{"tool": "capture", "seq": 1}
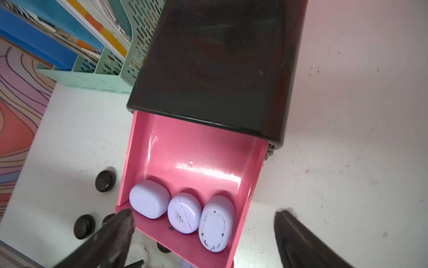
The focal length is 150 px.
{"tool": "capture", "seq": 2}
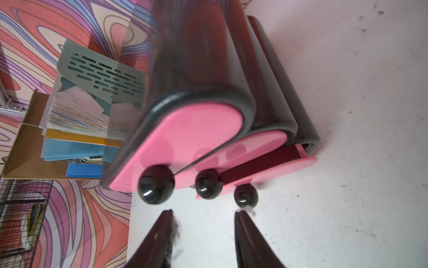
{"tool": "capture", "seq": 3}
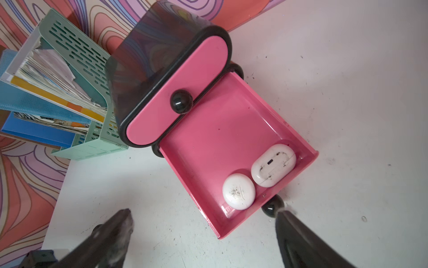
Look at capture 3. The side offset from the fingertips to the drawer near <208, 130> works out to 0.1 cm to the right.
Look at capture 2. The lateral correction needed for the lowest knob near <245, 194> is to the right.
